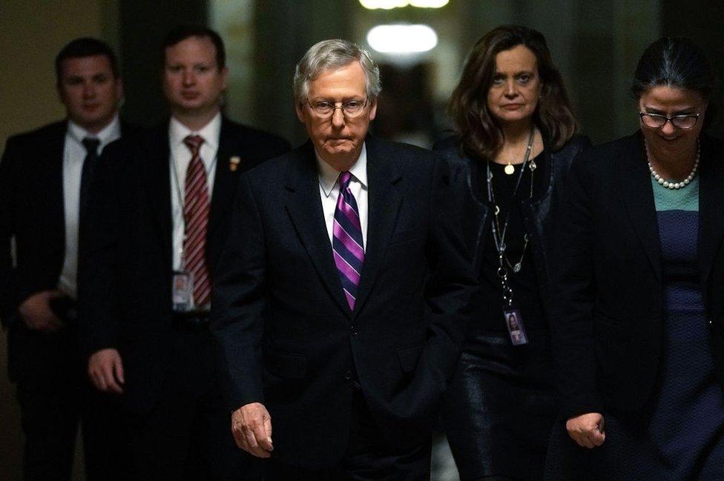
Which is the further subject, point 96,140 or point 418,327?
point 96,140

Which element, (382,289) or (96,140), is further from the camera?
(96,140)

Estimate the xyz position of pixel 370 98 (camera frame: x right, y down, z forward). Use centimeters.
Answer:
(2, -41, 770)

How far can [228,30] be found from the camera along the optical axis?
1627 cm

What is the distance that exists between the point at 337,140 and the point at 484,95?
221 cm

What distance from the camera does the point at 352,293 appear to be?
7.69 meters

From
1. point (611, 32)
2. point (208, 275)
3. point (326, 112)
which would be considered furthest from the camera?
point (611, 32)

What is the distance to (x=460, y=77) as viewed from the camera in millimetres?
9959

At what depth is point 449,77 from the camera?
1855 centimetres

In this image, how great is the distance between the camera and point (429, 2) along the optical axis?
1892cm

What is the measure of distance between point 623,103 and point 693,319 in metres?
9.69

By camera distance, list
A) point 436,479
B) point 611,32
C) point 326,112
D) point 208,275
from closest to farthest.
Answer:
point 326,112, point 208,275, point 436,479, point 611,32

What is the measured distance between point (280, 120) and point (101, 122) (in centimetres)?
609

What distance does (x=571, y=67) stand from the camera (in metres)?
18.0

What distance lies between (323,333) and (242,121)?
9.80 m

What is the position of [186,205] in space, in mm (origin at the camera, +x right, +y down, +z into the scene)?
(-665, -132, 10175)

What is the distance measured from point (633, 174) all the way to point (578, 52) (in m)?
10.1

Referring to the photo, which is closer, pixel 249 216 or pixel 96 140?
pixel 249 216

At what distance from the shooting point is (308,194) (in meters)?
7.77

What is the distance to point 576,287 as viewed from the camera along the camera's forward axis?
26.2 feet

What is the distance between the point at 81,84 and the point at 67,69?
0.12 meters

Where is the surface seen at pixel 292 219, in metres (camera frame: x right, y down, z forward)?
(-0.20, -0.06, 7.72)

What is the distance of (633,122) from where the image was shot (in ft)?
55.4
